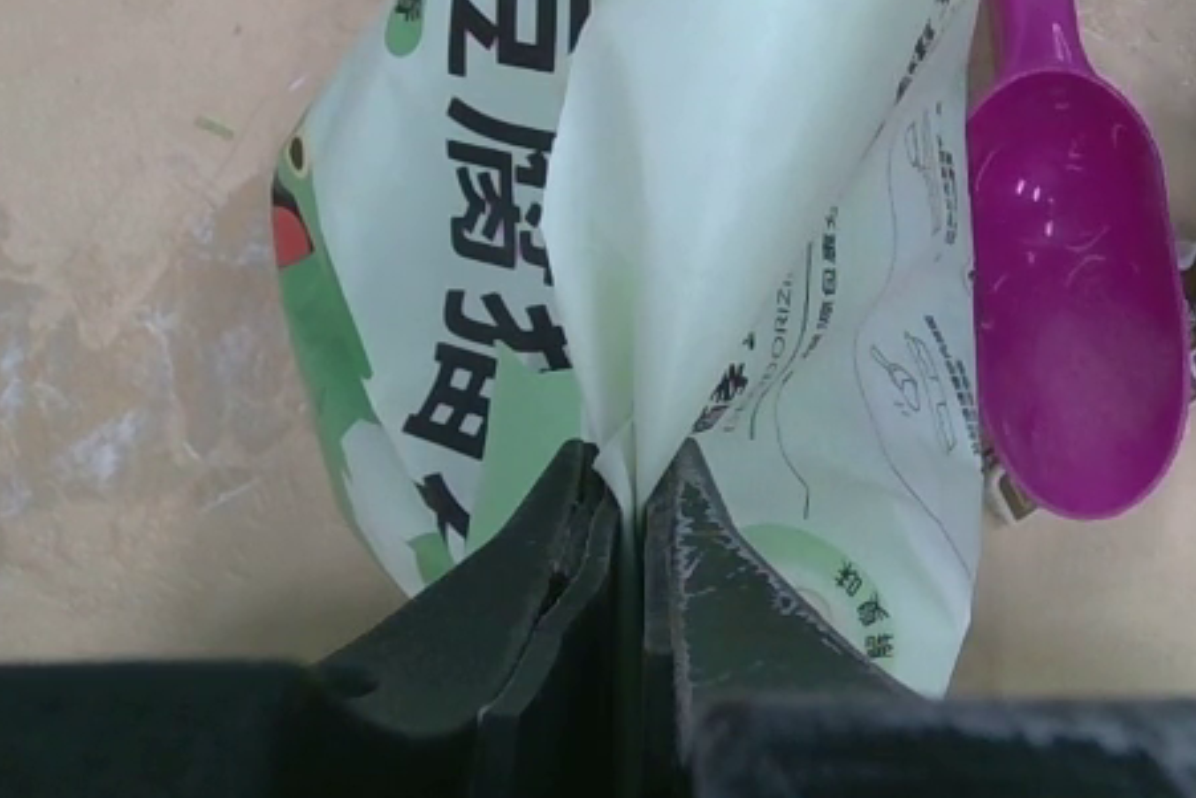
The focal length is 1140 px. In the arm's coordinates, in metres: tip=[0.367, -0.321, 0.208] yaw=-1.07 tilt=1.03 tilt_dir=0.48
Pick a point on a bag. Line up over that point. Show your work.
Bag: pixel (621, 178)
Going straight down, the gripper lands at: (651, 489)
Offset right in the image ~ -0.002 m
Offset up in the image ~ 0.034 m
Image right, in the arm's axes = (cos(yaw), sin(yaw)) = (cos(-1.07), sin(-1.07)) = (0.480, -0.877)
Image up, in the arm's axes = (-sin(yaw), cos(yaw)) = (0.877, 0.480)
Move = offset right * image right + offset up * image up = -0.002 * (0.480, -0.877) + 0.034 * (0.877, 0.480) = (0.029, 0.018) m
Goal = tip + move = (0.367, -0.321) + (0.029, 0.018) = (0.396, -0.303) m
Length of the move = sqrt(0.029**2 + 0.018**2) = 0.034 m
Lined up before the move (within 0.02 m)? 0.034 >= 0.02, so no
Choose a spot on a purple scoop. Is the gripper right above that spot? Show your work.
Purple scoop: pixel (1083, 319)
Going straight down, the gripper lands at: (651, 489)
Offset right in the image ~ 0.115 m
Offset up in the image ~ 0.044 m
Image right, in the arm's axes = (cos(yaw), sin(yaw)) = (cos(-1.07), sin(-1.07)) = (0.480, -0.877)
Image up, in the arm's axes = (-sin(yaw), cos(yaw)) = (0.877, 0.480)
Move = offset right * image right + offset up * image up = 0.115 * (0.480, -0.877) + 0.044 * (0.877, 0.480) = (0.094, -0.080) m
Goal = tip + move = (0.367, -0.321) + (0.094, -0.080) = (0.461, -0.401) m
Length of the move = sqrt(0.094**2 + (-0.080)**2) = 0.123 m
Lined up (within 0.02 m)? 0.123 >= 0.02, so no
